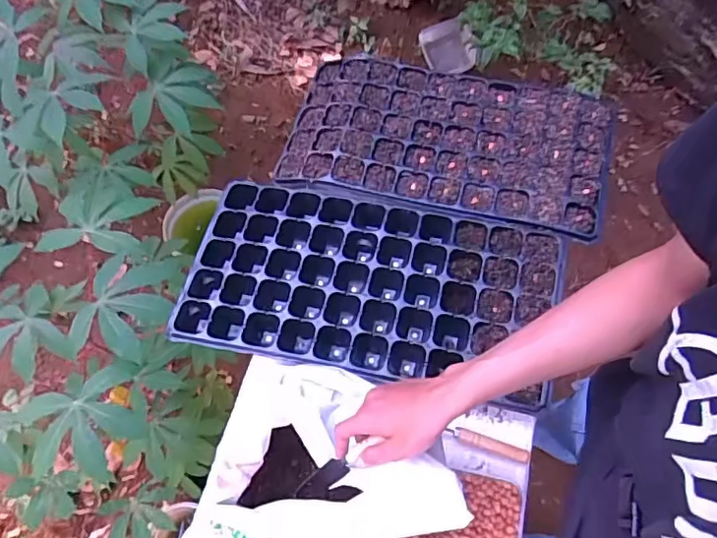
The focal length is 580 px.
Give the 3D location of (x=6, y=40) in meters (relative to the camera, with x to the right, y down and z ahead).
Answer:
(-0.670, -0.435, 1.138)

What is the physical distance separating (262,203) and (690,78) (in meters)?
1.979

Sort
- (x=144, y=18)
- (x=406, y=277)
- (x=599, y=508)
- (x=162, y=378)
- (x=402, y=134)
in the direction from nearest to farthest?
1. (x=599, y=508)
2. (x=406, y=277)
3. (x=402, y=134)
4. (x=162, y=378)
5. (x=144, y=18)

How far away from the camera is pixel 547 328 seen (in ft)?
1.696

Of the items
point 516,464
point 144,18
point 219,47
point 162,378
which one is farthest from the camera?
point 219,47

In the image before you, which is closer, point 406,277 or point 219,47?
point 406,277

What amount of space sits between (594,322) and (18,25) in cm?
123.9

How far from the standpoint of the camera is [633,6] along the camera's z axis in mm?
2215

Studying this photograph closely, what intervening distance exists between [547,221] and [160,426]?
0.760m

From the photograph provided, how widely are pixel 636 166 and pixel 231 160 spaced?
1419 millimetres

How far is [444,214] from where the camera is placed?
2.901 feet

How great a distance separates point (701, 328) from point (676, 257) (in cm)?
15.8

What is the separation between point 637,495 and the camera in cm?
47.6

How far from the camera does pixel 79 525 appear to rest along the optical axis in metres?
1.388

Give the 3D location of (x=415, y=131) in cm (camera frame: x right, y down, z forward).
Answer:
(9.6, -23.1, 96.5)

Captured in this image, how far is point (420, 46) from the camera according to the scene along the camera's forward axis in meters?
2.052

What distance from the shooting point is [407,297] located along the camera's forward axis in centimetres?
84.2

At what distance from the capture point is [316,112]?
1.009m

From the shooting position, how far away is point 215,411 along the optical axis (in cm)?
133.7

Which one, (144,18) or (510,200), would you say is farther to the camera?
(144,18)

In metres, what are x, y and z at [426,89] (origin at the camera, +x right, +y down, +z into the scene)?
(0.119, -0.311, 1.002)

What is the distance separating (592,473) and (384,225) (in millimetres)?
457
